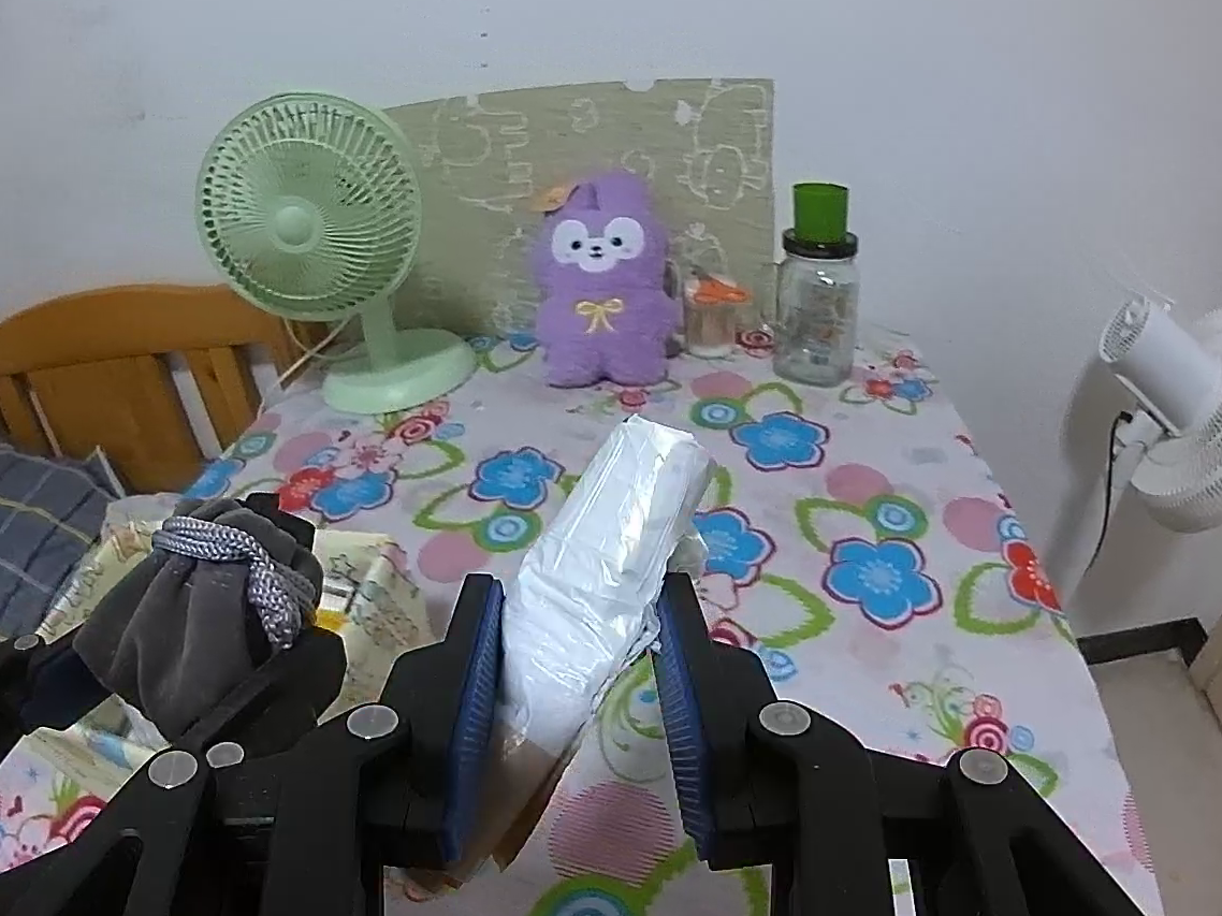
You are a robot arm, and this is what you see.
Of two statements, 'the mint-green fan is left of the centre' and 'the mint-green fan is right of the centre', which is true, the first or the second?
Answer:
The first
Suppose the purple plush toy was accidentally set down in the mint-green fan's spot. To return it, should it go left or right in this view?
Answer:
Right
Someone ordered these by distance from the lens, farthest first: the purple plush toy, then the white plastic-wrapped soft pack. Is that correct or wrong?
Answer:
Correct
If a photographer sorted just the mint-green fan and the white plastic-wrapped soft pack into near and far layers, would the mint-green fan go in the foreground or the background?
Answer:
The background
